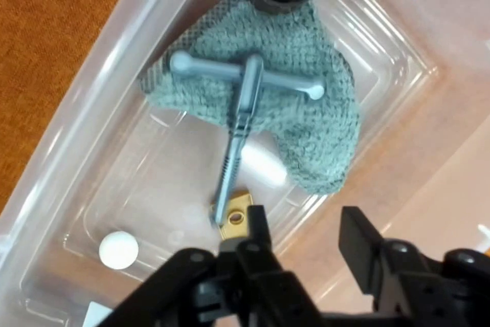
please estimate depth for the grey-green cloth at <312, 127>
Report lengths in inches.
11 in.

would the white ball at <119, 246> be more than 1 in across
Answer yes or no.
Yes.

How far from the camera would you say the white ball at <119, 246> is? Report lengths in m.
0.37 m.

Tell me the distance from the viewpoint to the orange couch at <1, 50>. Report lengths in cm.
28 cm.

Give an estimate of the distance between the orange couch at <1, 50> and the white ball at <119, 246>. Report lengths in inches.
8 in.

